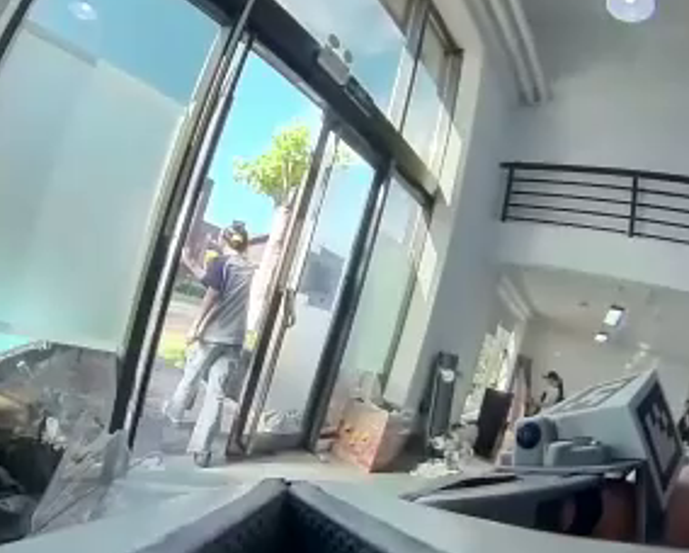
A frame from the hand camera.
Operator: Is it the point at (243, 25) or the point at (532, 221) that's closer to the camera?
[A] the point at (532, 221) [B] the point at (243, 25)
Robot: [B]
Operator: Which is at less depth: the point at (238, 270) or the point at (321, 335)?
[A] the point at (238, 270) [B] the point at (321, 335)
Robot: [A]
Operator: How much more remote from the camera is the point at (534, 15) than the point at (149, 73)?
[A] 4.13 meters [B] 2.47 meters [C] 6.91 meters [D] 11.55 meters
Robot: [B]
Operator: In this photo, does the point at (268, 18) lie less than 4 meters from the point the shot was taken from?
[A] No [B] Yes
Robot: [B]
